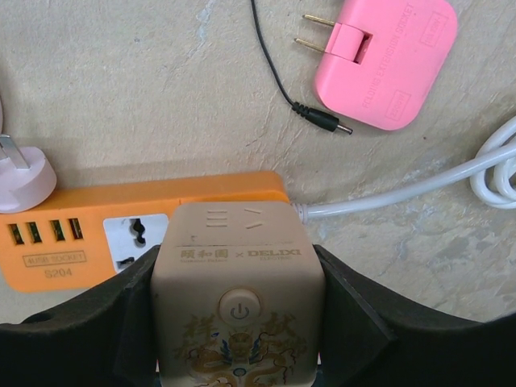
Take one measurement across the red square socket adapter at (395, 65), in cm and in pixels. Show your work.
Real size ≈ 6.3 cm
Opposite edges: (320, 65), (442, 65)
Size in the image = 442 − 320 = 122 px
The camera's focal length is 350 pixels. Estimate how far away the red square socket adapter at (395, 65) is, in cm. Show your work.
Depth = focal length × real size ÷ size in the image = 350 × 6.3 ÷ 122 = 18.1 cm
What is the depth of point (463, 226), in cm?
22.7
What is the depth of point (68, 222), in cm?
17.9
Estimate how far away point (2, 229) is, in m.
0.178
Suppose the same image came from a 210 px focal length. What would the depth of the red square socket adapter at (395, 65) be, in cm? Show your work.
Depth = focal length × real size ÷ size in the image = 210 × 6.3 ÷ 122 = 10.8 cm
